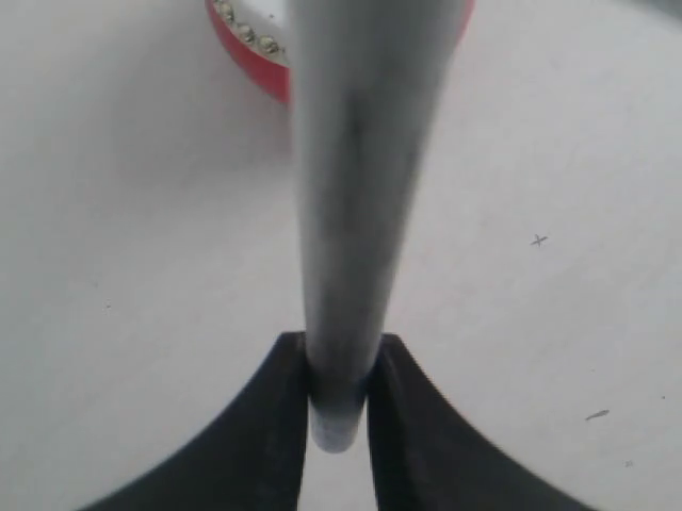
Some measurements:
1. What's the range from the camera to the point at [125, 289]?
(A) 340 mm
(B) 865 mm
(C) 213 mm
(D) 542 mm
(A)
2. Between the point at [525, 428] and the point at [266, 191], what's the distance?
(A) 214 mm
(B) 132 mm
(A)
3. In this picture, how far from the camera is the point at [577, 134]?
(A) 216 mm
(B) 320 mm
(B)
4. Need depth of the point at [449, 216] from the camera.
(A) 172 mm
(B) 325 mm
(B)
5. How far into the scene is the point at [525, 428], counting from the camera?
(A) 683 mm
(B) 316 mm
(B)
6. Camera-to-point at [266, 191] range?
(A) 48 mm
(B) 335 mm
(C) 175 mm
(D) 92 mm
(B)
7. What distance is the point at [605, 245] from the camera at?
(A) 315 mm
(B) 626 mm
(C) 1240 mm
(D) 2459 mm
(A)
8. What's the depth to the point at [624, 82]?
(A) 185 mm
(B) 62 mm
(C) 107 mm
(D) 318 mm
(D)
